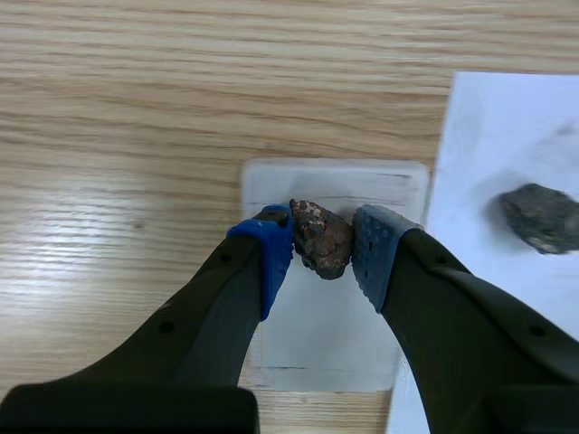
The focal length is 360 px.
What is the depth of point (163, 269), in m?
0.15
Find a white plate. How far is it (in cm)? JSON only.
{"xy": [330, 330], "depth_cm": 14.2}
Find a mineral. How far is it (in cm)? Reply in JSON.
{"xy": [320, 242], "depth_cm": 12.9}
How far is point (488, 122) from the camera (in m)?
0.12
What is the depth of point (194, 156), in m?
0.13
